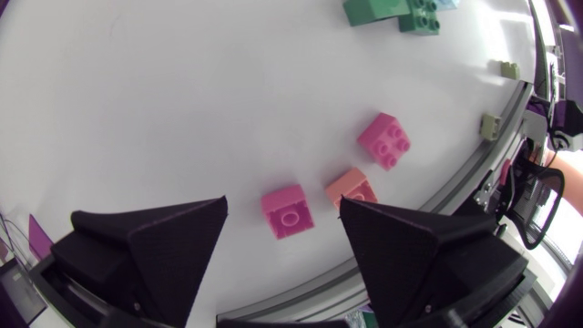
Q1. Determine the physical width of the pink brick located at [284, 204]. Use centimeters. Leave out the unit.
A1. 3.1

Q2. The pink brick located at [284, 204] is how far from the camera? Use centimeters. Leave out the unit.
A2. 13.6

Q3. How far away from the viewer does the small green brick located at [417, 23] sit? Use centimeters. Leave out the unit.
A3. 10.7

